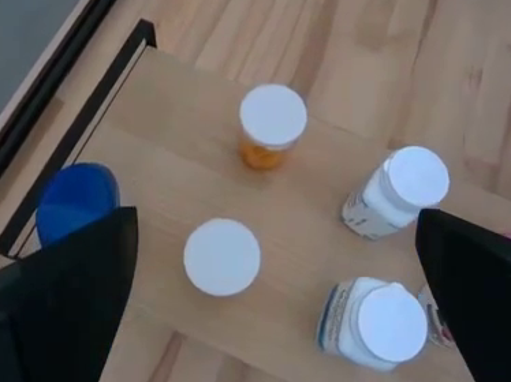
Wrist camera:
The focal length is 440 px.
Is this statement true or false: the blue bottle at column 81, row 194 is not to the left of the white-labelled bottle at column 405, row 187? false
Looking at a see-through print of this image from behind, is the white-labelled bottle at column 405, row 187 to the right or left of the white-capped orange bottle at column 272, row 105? left
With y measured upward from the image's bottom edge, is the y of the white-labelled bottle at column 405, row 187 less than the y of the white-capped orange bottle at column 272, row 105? yes
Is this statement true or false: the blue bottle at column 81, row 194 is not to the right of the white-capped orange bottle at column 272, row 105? true
